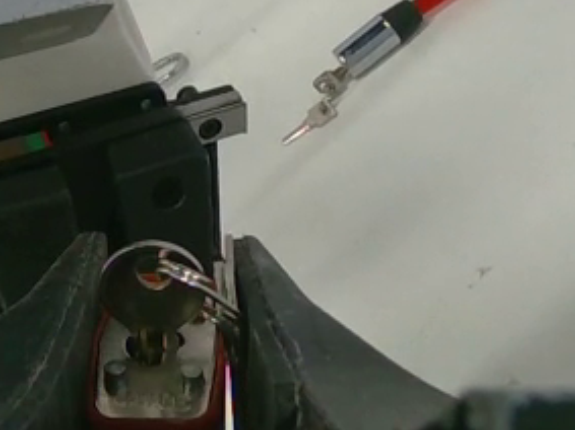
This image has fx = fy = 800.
Query: the surface at [336, 357] further than 0.19 metres from cam
Result: no
Query: What is the direct line distance between the surface at [143, 136] and the surface at [13, 203]? Use metres. Leave out the unit.
Result: 0.032
Query: Please report the distance between the lens and the surface at [460, 126]. Use metres. Leave out the unit.
Result: 0.483
Query: camera distance: the surface at [175, 61] less than the surface at [143, 136]?
Result: no
Query: camera to the surface at [13, 203] longer than camera to the surface at [366, 313]?
Result: no
Query: What's the range from the camera to the surface at [338, 72]? Use metres. Leave out the unit.
Result: 0.545
